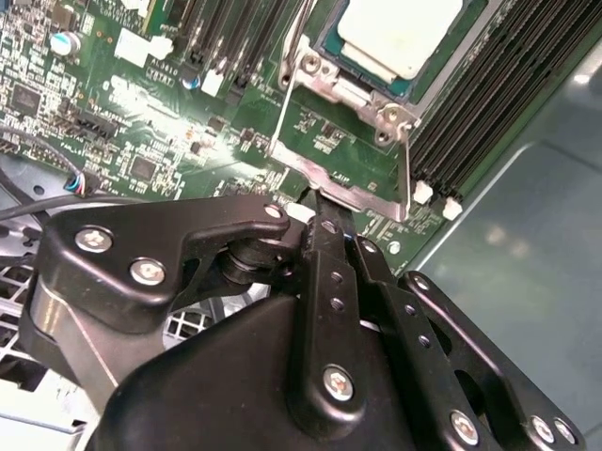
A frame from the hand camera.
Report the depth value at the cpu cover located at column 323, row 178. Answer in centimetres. 15.9 cm, roughly.
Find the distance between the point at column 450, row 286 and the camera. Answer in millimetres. 197 mm from the camera.
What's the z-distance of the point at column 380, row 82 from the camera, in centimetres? Its depth is about 17.2 cm.
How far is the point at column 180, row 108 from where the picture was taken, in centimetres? It's roughly 17.8 cm from the lens.
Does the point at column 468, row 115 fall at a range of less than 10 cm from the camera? Nope
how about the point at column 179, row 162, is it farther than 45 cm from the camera Nope
